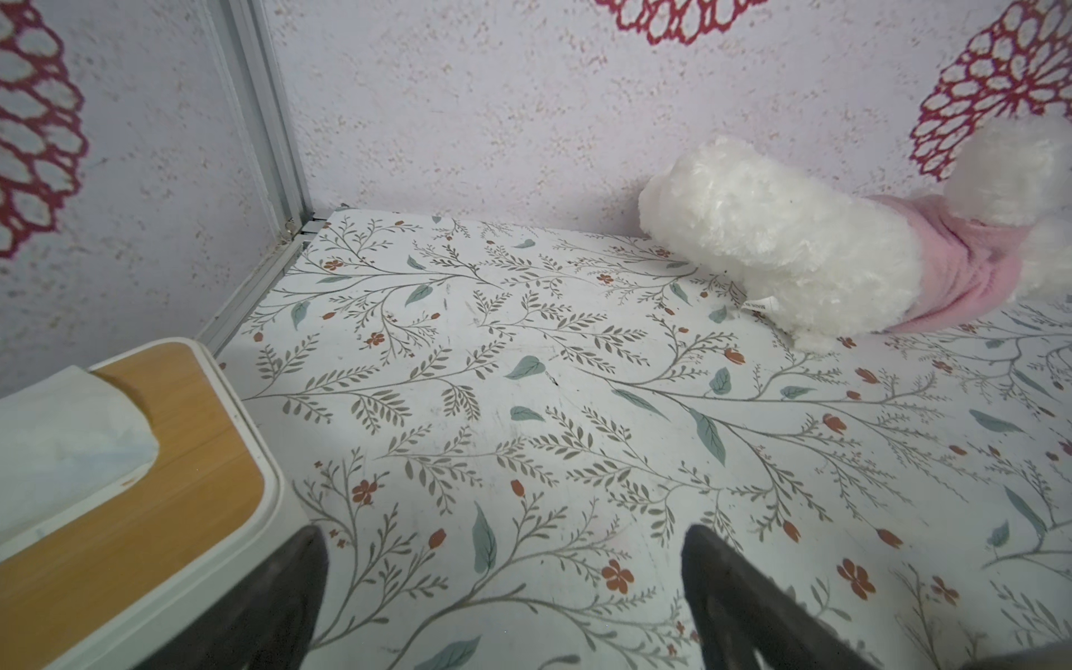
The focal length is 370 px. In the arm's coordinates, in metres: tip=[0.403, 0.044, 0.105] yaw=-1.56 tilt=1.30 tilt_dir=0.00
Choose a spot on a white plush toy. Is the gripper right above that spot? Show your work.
White plush toy: pixel (888, 263)
Going straight down, the gripper lands at: (497, 637)
Gap right in the picture ≈ 0.260 m
Gap up in the picture ≈ 0.181 m
Picture right, in the arm's axes = (cos(yaw), sin(yaw)) = (cos(-1.56), sin(-1.56)) = (0.011, -1.000)
Picture up, in the arm's axes = (-sin(yaw), cos(yaw)) = (1.000, 0.011)
Move = gap right × picture right + gap up × picture up = 0.260 × (0.011, -1.000) + 0.181 × (1.000, 0.011) = (0.184, -0.258) m
Target = tip + move = (0.403, 0.044) + (0.184, -0.258) = (0.587, -0.214) m
Length of the move = √(0.184² + (-0.258)²) = 0.317 m
Lined up (within 0.02 m)? 0.317 ≥ 0.02, so no
